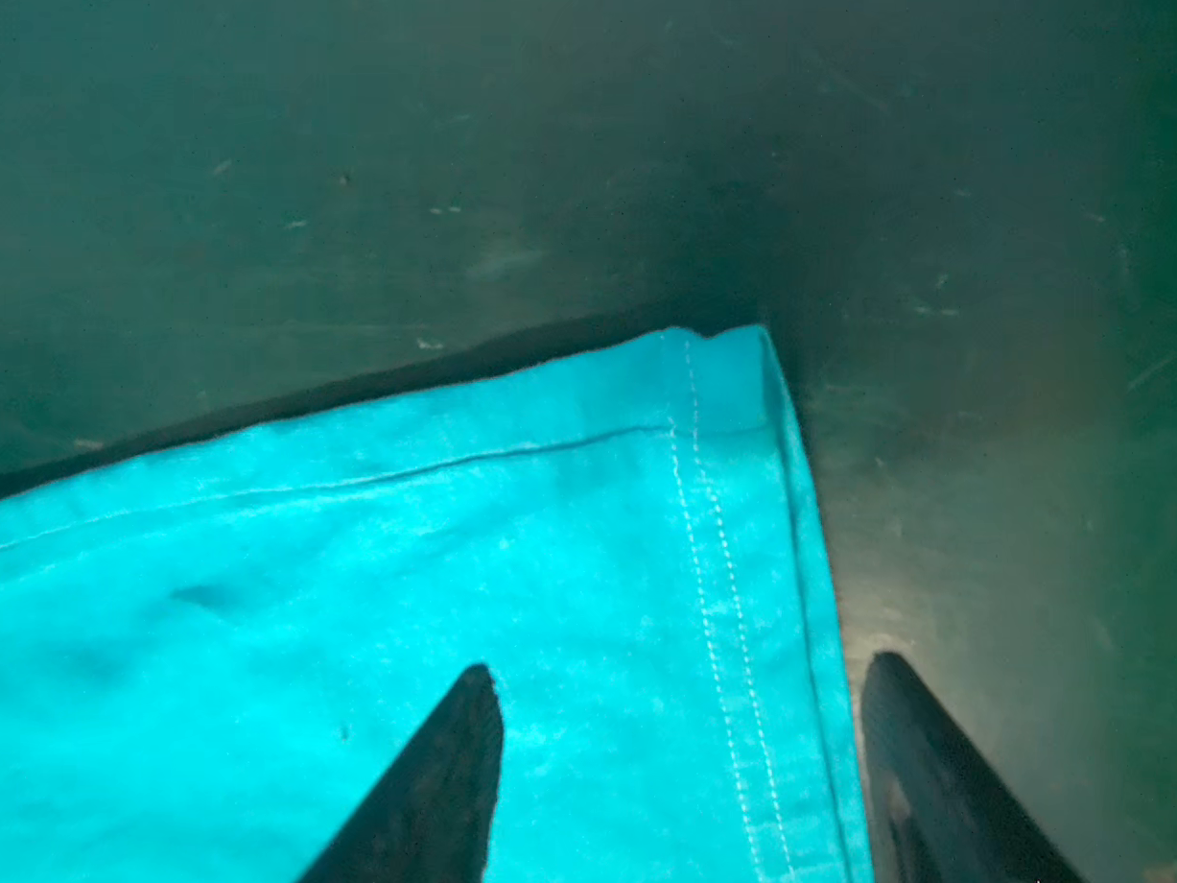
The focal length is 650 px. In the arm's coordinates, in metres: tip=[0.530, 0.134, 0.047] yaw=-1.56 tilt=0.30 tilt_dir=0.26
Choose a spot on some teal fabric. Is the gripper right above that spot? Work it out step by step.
Teal fabric: at (80, 702)
Where the gripper would land: (669, 600)
Error right in the picture ~ -0.123 m
Error up in the picture ~ -0.025 m
Picture right, in the arm's axes = (cos(yaw), sin(yaw)) = (cos(-1.56), sin(-1.56)) = (0.011, -1.000)
Picture up, in the arm's axes = (-sin(yaw), cos(yaw)) = (1.000, 0.011)
Move = error right * picture right + error up * picture up = -0.123 * (0.011, -1.000) + (-0.025) * (1.000, 0.011) = (-0.026, 0.123) m
Target = tip + move = (0.530, 0.134) + (-0.026, 0.123) = (0.504, 0.257) m
Length of the move = sqrt((-0.026)**2 + 0.123**2) = 0.126 m
Lined up (within 0.02 m)? 0.126 >= 0.02, so no
